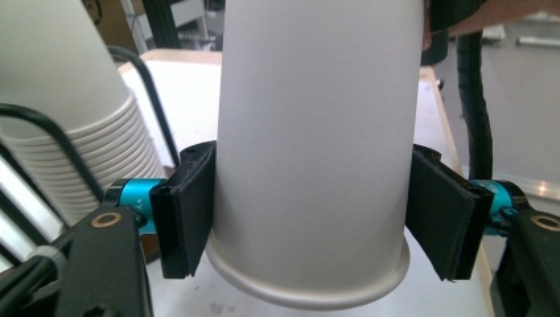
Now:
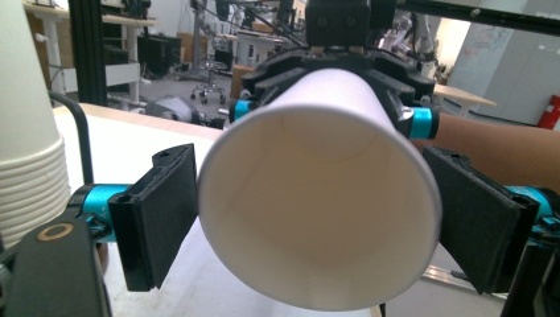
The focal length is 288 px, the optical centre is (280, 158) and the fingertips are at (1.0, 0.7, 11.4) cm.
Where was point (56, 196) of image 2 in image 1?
[141, 150]
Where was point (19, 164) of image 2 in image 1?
[101, 126]
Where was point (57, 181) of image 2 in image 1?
[138, 136]
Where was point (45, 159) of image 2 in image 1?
[122, 116]
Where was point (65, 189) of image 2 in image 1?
[147, 142]
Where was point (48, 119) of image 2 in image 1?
[116, 77]
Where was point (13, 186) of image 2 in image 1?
[102, 147]
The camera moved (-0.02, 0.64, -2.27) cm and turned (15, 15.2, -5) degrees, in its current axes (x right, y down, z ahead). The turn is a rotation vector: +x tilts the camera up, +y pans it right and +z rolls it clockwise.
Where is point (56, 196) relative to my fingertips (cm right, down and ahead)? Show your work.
In image 1: (141, 150)
Lens distortion: small
Corrected for the turn = (141, 150) rotated by (-15, -15.2, 5) degrees = (22, 214)
Parallax in x = 22 - 56 = -34 px
Pixels from centre = 22 - 280 = -258 px
Depth = (focal length * move right - pixels from centre * move ahead) / parallax = (288 * (-0.02) - (-258) * (-2.27)) / (-34) = (-5.76 - 585.66) / (-34) = -591.42 / (-34) = 17.4 cm
Right of the camera: about -13.7 cm
Down from the camera: about 2.3 cm
From the fingertips = (right, down, depth) - fingertips = (-13.7, 2.3, 17.4) - (1.0, 0.7, 11.4) = (-14.7, 1.6, 6.0) cm
Between the fingers? no
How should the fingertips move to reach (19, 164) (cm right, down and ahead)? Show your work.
In image 1: (101, 126)
Lens distortion: small
Corrected for the turn = (101, 126) rotated by (-15, -15.2, 5) degrees = (-28, 180)
Parallax in x = -28 - 19 = -47 px
Pixels from centre = -28 - 280 = -308 px
Depth = (focal length * move right - pixels from centre * move ahead) / parallax = (288 * (-0.02) - (-308) * (-2.27)) / (-47) = (-5.76 - 699.16) / (-47) = -704.92 / (-47) = 15.0 cm
Right of the camera: about -13.8 cm
Down from the camera: about 0.3 cm
From the fingertips = (right, down, depth) - fingertips = (-13.8, 0.3, 15.0) - (1.0, 0.7, 11.4) = (-14.8, -0.4, 3.6) cm
Between the fingers? no
